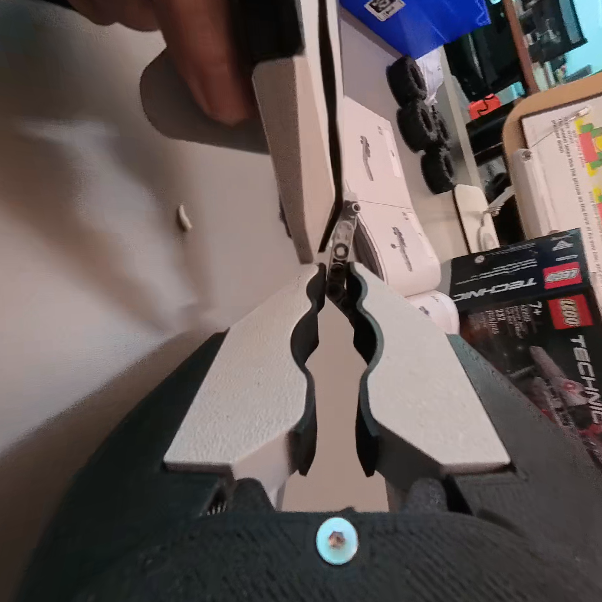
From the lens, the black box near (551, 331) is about 31.6 centimetres away.
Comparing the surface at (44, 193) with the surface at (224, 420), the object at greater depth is the surface at (44, 193).
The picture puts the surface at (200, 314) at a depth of 17.9 centimetres.
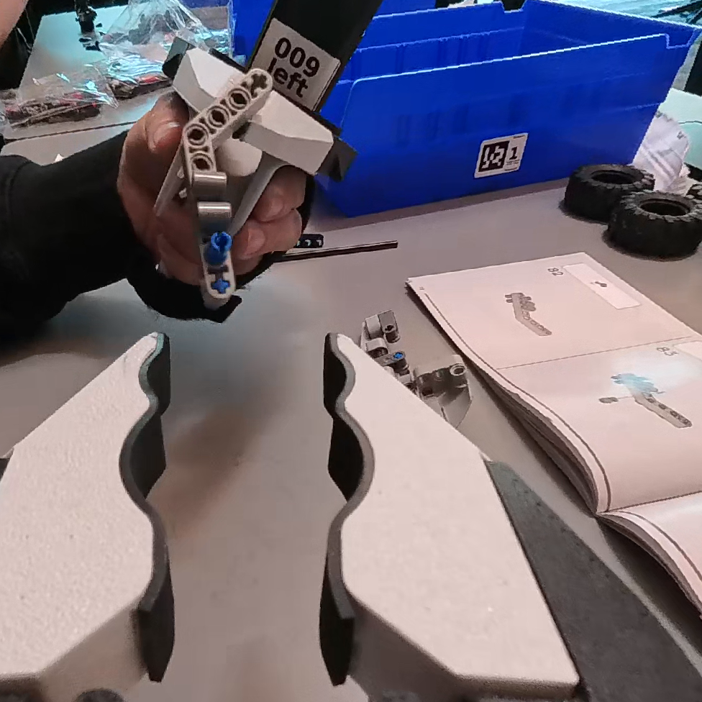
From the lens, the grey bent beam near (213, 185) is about 14.3 centimetres away.
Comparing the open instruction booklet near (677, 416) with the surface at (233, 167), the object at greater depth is the open instruction booklet near (677, 416).
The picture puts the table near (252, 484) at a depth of 25.3 centimetres.
